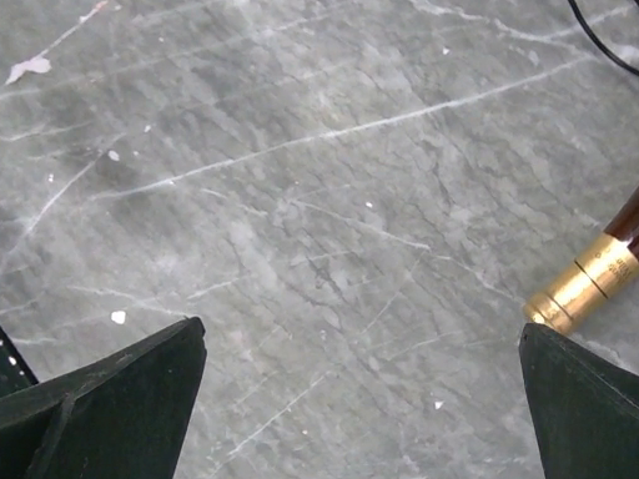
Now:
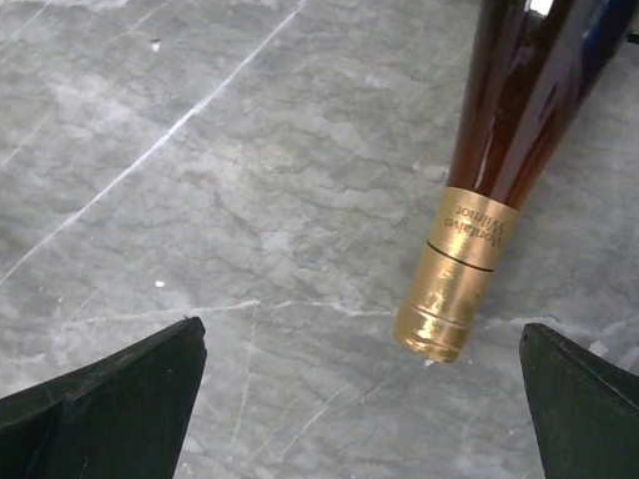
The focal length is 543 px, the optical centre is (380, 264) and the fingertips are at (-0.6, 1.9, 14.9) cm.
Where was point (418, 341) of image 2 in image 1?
[541, 316]
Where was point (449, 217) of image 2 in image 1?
[600, 252]
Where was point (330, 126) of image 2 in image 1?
[533, 157]
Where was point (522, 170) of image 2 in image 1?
out of view
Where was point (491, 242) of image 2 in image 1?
[618, 280]
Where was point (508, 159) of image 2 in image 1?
out of view
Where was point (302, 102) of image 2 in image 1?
[523, 133]
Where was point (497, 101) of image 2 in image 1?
out of view
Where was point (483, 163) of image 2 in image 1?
[637, 229]
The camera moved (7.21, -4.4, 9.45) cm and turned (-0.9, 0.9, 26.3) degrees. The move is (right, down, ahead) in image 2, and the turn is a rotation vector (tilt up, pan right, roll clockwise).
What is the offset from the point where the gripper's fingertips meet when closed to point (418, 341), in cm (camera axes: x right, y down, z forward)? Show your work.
Same point in image 1: (541, 316)
Lens distortion: small
Without the rotation = (541, 316) rotated by (0.9, -0.9, -26.3) degrees = (536, 233)
Shift in x = 536 − 418 = 118 px
Pixels from centre = 536 − 380 = 156 px
Depth = (focal length × move right − pixels from centre × move ahead) / shift = (543 × 7.21 − 156 × 9.45) / 118 = (3915.03 − 1474.2) / 118 = 2440.83 / 118 = 20.7 cm
Right of the camera = (x − centre x) × depth / focal length = (418 − 380) × 20.7 / 543 = 1.4 cm
Down from the camera = (y − centre y) × depth / focal length = (341 − 264) × 20.7 / 543 = 2.9 cm
From the fingertips = (right, down, depth) − fingertips = (1.4, 2.9, 20.7) − (-0.6, 1.9, 14.9) = (2.0, 1.0, 5.8) cm
Between the fingers? no
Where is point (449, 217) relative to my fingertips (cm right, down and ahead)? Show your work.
Same point in image 1: (600, 252)
Lens distortion: small
Without the rotation = (600, 252) rotated by (0.9, -0.9, -26.3) degrees = (561, 150)
Shift in x = 561 − 449 = 112 px
Pixels from centre = 561 − 380 = 181 px
Depth = (focal length × move right − pixels from centre × move ahead) / shift = (543 × 7.21 − 181 × 9.45) / 112 = (3915.03 − 1710.45) / 112 = 2204.58 / 112 = 19.7 cm
Right of the camera = (x − centre x) × depth / focal length = (449 − 380) × 19.7 / 543 = 2.5 cm
Down from the camera = (y − centre y) × depth / focal length = (217 − 264) × 19.7 / 543 = -1.7 cm
From the fingertips = (right, down, depth) − fingertips = (2.5, -1.7, 19.7) − (-0.6, 1.9, 14.9) = (3.1, -3.6, 4.8) cm
Between the fingers? no
